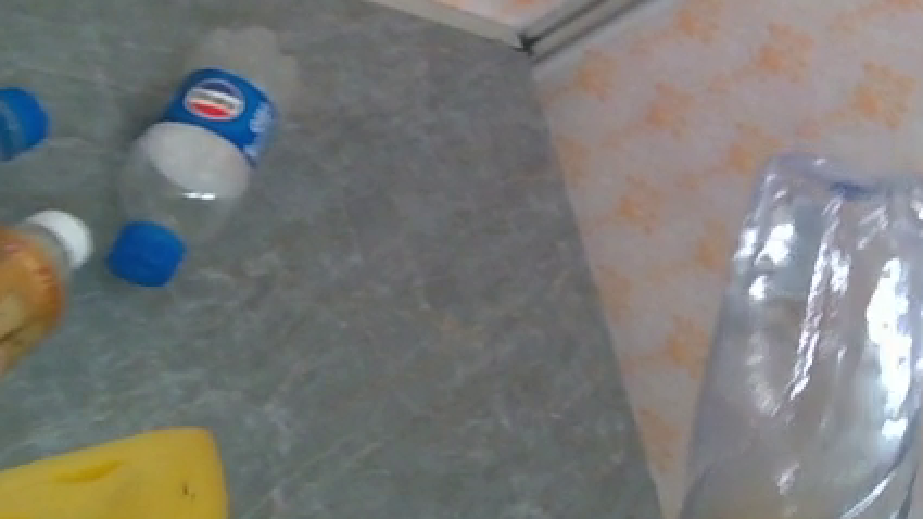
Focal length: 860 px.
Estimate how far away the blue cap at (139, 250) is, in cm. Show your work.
Physical span ≈ 3.0 cm
Opposite edges: (116, 239), (176, 269)
Apparent span = √((176 − 116)² + (269 − 239)²) = 67 px
Depth = focal length × physical span / apparent span = 860 × 3.0 / 67 = 38.5 cm
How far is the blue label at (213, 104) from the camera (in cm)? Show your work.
Physical span ≈ 5.1 cm
Opposite edges: (178, 88), (270, 132)
Apparent span = √((270 − 178)² + (132 − 88)²) = 102 px
Depth = focal length × physical span / apparent span = 860 × 5.1 / 102 = 43.0 cm
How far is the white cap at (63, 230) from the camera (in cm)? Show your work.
Physical span ≈ 2.6 cm
Opposite edges: (44, 211), (87, 254)
Apparent span = √((87 − 44)² + (254 − 211)²) = 61 px
Depth = focal length × physical span / apparent span = 860 × 2.6 / 61 = 36.7 cm
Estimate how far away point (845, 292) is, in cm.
19.7
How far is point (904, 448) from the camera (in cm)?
20.1
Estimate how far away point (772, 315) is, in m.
0.198
